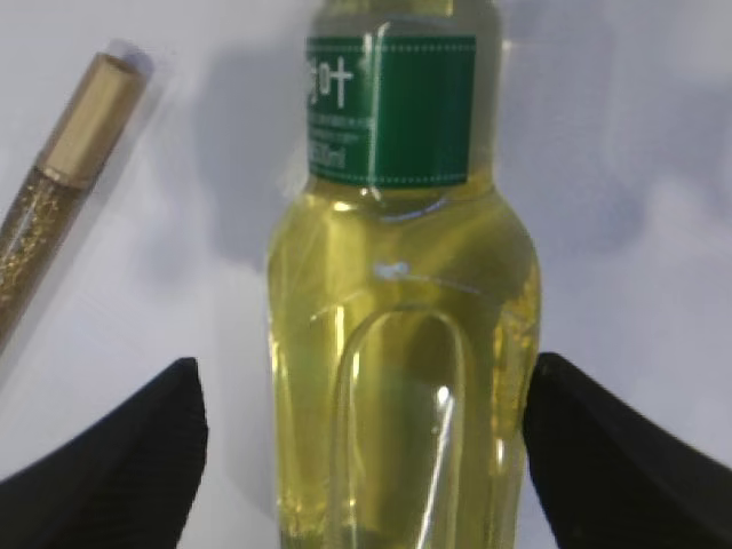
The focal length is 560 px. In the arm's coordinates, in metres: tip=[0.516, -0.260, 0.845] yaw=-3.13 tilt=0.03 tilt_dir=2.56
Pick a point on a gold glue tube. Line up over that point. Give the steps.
Gold glue tube: pixel (72, 159)
Spot straight below the gripper: (363, 370)
Error right in the image ≈ -0.072 m
Error up in the image ≈ 0.035 m
Image right, in the arm's axes = (cos(yaw), sin(yaw)) = (cos(-3.13), sin(-3.13)) = (-1.000, -0.012)
Image up, in the arm's axes = (-sin(yaw), cos(yaw)) = (0.012, -1.000)
Move = error right * image right + error up * image up = -0.072 * (-1.000, -0.012) + 0.035 * (0.012, -1.000) = (0.072, -0.034) m
Goal = tip + move = (0.516, -0.260) + (0.072, -0.034) = (0.588, -0.294) m
Distance to move = sqrt(0.072^2 + (-0.034)^2) = 0.080 m
Lined up already (within 0.02 m)? 0.080 >= 0.02, so no
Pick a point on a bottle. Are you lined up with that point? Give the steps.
Bottle: pixel (403, 268)
Spot straight below the gripper: (363, 370)
Error right in the image ≈ 0.007 m
Error up in the image ≈ 0.027 m
Image right, in the arm's axes = (cos(yaw), sin(yaw)) = (cos(-3.13), sin(-3.13)) = (-1.000, -0.012)
Image up, in the arm's axes = (-sin(yaw), cos(yaw)) = (0.012, -1.000)
Move = error right * image right + error up * image up = 0.007 * (-1.000, -0.012) + 0.027 * (0.012, -1.000) = (-0.007, -0.027) m
Goal = tip + move = (0.516, -0.260) + (-0.007, -0.027) = (0.509, -0.287) m
Distance to move = sqrt((-0.007)^2 + (-0.027)^2) = 0.028 m
Lined up (within 0.02 m)? 0.028 >= 0.02, so no
